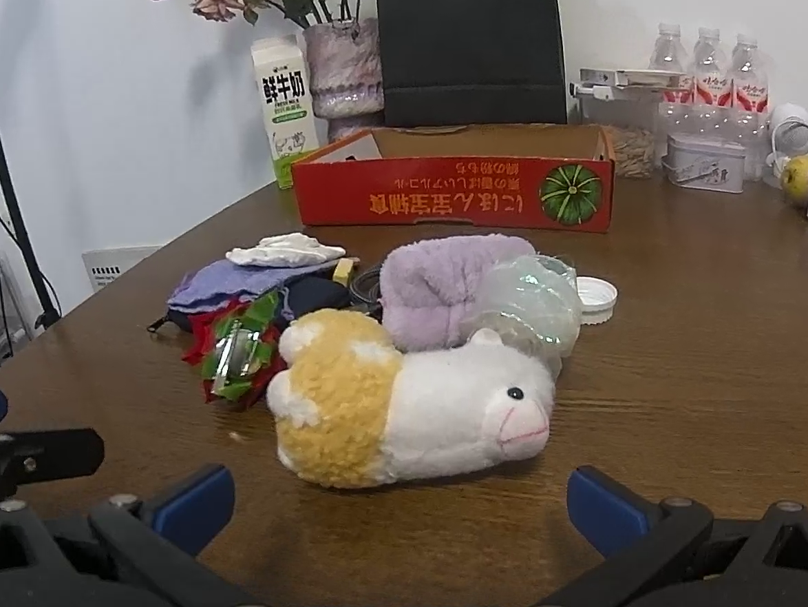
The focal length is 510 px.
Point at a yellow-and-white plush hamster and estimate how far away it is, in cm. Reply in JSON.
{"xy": [364, 413], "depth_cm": 19.3}
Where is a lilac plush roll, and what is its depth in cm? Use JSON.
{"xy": [429, 279], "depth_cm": 28.0}
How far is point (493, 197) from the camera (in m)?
0.463
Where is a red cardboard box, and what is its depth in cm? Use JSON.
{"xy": [524, 176], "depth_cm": 44.0}
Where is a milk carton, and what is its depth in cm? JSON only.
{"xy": [280, 61], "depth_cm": 63.8}
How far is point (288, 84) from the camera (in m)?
0.658
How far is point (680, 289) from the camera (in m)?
0.343
